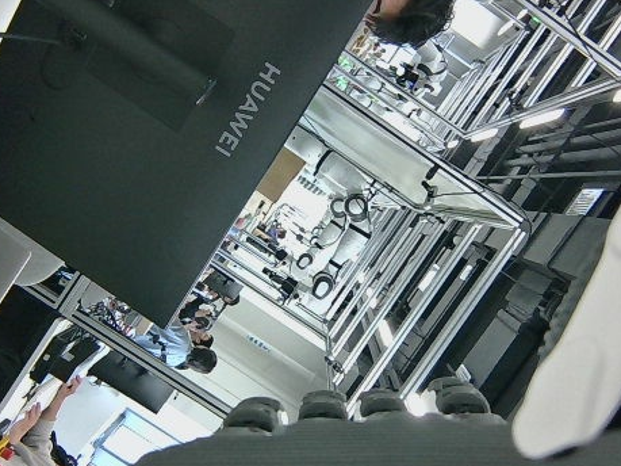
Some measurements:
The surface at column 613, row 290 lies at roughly 11.0 cm from the camera.
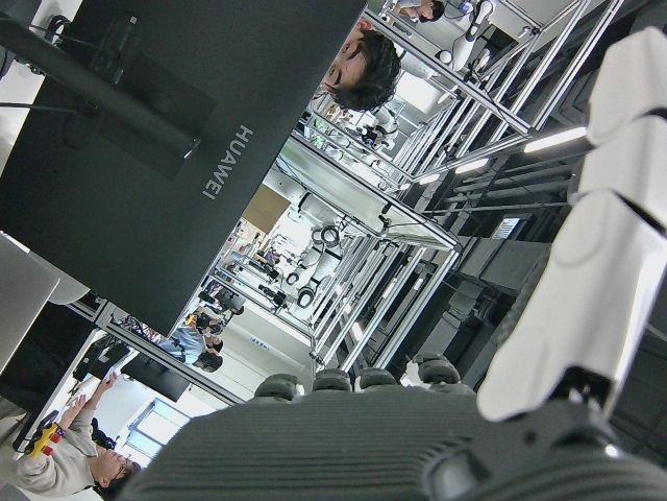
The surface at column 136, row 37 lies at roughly 62.8 cm from the camera.
